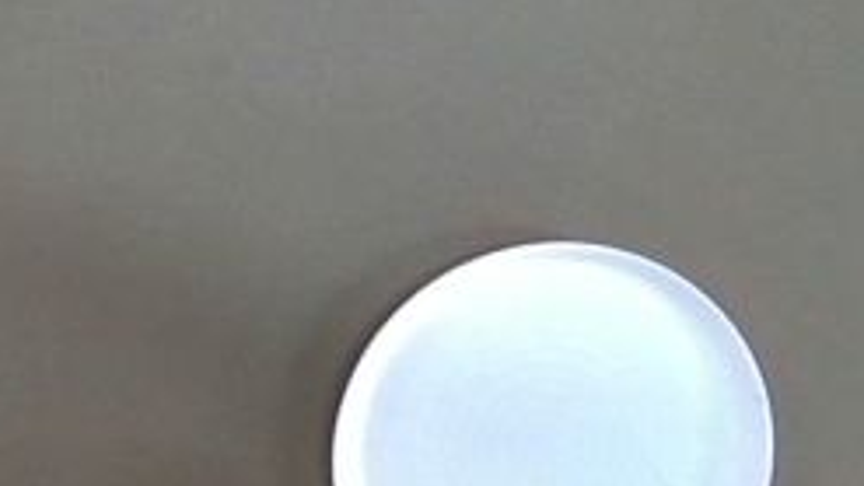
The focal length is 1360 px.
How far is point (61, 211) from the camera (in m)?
0.568
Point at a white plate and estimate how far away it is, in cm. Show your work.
Pixel: (554, 442)
Endpoints: (334, 454), (771, 454)
Size in pixels = 771 - 334 = 437 px
Physical size ≈ 18.5 cm
Distance from the camera = focal length * physical size / size in pixels = 1360 * 18.5 / 437 = 57.6 cm
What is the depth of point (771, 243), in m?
0.571
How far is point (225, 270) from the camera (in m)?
0.572
